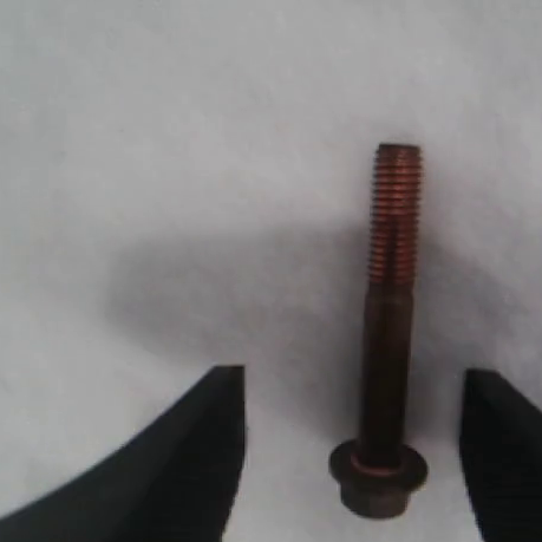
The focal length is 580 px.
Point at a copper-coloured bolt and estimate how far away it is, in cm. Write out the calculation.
Location: (389, 319)
Edge pixels: (377, 149), (377, 517)
Size in the image = 517 − 149 = 368 px
Actual size ≈ 7.0 cm
Distance from the camera = focal length × actual size ÷ size in the image = 580 × 7.0 ÷ 368 = 11.0 cm
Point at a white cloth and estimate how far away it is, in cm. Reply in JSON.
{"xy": [150, 142], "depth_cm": 12.3}
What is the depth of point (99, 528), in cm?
6.6
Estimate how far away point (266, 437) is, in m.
0.13
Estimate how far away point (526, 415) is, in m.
0.10
